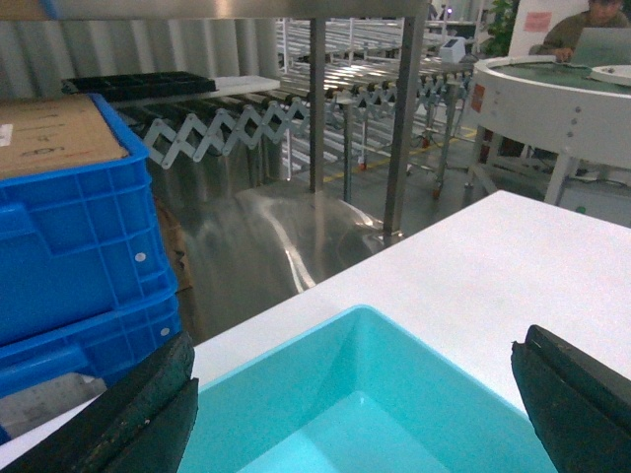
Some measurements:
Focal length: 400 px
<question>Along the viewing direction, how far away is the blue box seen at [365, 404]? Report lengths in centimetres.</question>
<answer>The distance from the camera to the blue box seen at [365, 404] is 37.8 cm.</answer>
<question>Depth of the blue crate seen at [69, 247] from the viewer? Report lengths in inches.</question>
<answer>In this image, the depth of the blue crate seen at [69, 247] is roughly 14.9 in.</answer>
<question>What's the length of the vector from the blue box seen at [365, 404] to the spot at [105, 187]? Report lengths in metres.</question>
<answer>The straight-line distance between the blue box seen at [365, 404] and the spot at [105, 187] is 0.319 m.</answer>
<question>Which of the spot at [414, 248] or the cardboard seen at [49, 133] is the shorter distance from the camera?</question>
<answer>Of the spot at [414, 248] and the cardboard seen at [49, 133], the camera is closer to the cardboard seen at [49, 133].</answer>
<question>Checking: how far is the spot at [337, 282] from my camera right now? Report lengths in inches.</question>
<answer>From where the picture was taken, the spot at [337, 282] is about 22.4 in away.</answer>
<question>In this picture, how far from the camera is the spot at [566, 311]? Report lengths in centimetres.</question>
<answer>The spot at [566, 311] sits 51.6 cm from the camera.</answer>
